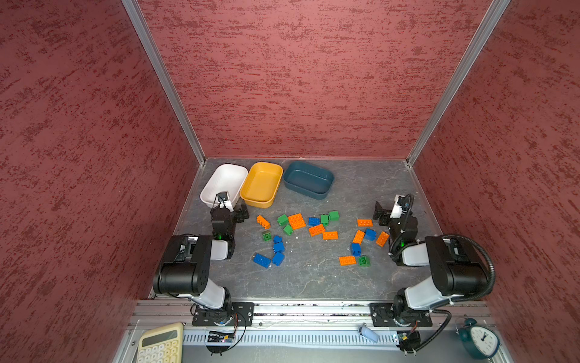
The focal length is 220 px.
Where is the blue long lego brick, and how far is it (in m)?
(259, 259), 0.868 m
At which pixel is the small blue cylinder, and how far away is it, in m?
(367, 332), 0.696 m
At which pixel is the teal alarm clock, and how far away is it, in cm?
(480, 341), 68.0 cm
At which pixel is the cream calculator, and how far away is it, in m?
(158, 344), 0.693 m
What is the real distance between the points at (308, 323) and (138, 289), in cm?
62.2
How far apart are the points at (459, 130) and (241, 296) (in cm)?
108.5
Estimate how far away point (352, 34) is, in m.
0.78
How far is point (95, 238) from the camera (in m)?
0.61
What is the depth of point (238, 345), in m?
0.70
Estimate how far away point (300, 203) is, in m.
1.06
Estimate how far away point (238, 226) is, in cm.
98.5
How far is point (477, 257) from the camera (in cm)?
48.5
